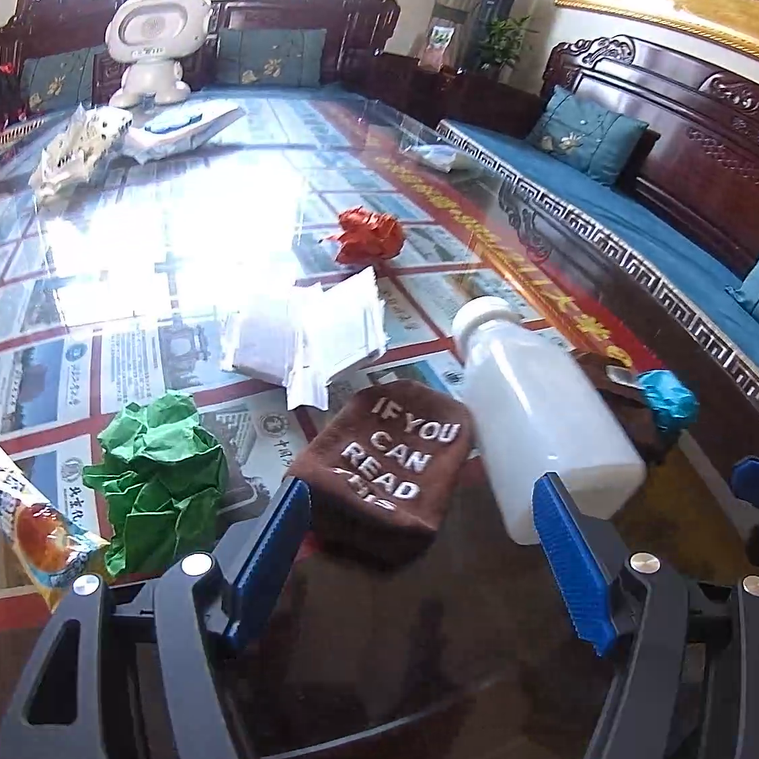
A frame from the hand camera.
1. Which is narrower when measured in real life, the brown cloth at pixel x=383, y=459 or the crumpled red paper at pixel x=369, y=235?
[A] the crumpled red paper
[B] the brown cloth
A
2. Which vertical direction in the frame gets the crumpled teal paper at pixel x=669, y=399 over to the crumpled red paper at pixel x=369, y=235?
[A] down
[B] up
B
3. Would a person carrying the crumpled green paper at pixel x=161, y=474 over to the brown cloth at pixel x=383, y=459 have to move it toward the right or the left side of the photo?
[A] left
[B] right
B
